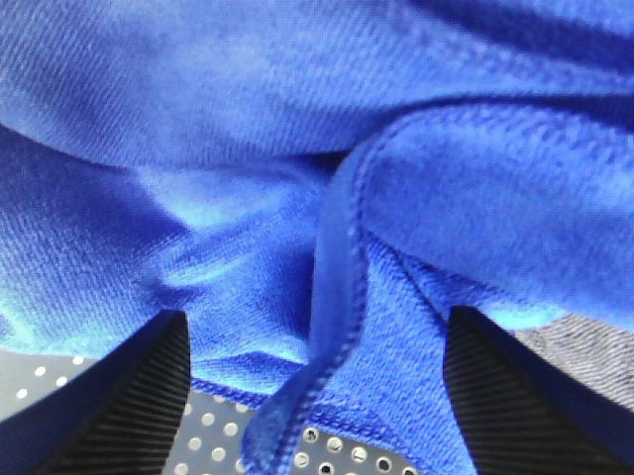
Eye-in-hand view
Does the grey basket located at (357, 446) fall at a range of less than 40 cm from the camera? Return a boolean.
true
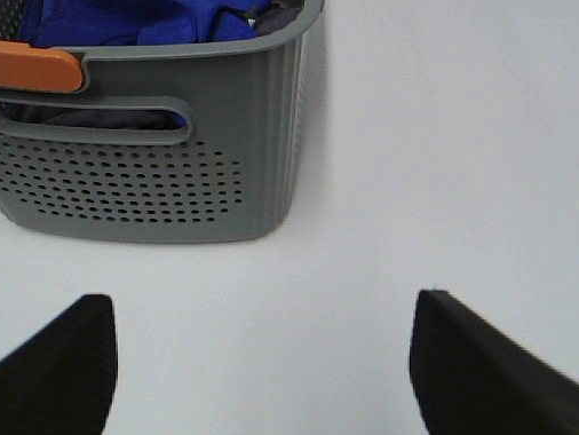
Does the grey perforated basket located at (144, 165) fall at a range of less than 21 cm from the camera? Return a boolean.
false
